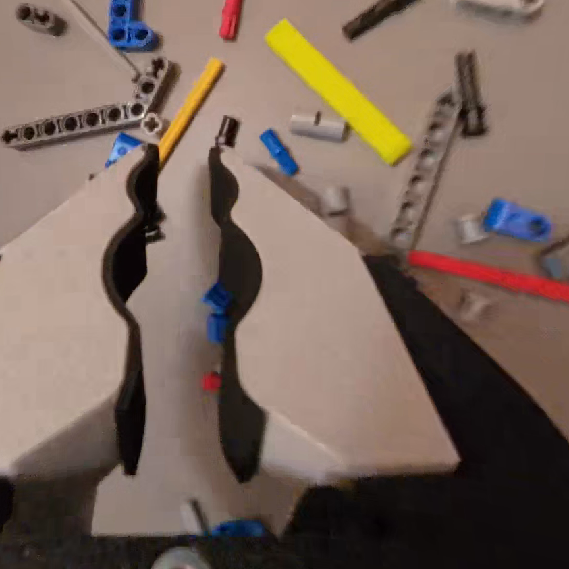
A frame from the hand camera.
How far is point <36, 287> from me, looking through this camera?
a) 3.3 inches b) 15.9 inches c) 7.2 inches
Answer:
a) 3.3 inches
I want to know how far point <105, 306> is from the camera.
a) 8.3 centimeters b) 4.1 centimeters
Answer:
a) 8.3 centimeters
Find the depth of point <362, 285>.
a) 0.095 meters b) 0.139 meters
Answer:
a) 0.095 meters
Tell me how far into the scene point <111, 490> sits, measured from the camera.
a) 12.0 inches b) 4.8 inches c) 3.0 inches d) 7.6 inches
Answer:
d) 7.6 inches
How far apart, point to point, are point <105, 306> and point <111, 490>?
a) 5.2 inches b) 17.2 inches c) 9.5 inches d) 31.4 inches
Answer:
a) 5.2 inches
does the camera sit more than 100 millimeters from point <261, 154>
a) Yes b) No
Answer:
a) Yes
